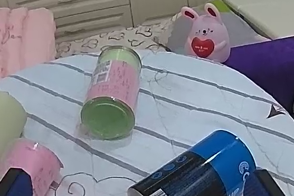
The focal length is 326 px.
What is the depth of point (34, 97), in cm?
51.2
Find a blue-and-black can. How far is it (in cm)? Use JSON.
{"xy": [192, 185], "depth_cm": 26.1}
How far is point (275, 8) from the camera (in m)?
1.361
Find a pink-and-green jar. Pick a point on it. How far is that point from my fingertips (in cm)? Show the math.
Where the fingertips would meet: pixel (139, 179), depth ≈ 12.9 cm
Pink-and-green jar: pixel (113, 93), depth ≈ 38.4 cm
Ahead = object depth - fingertip depth = 38.4 - 12.9 = 25.5 cm
Right of the fingertips ≈ -2.8 cm
Down from the fingertips ≈ -3.1 cm
Total distance = √(ahead² + right² + down²) = √(25.5² + (-2.8)² + (-3.1)²) = 25.8 cm
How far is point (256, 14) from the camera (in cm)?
130.1
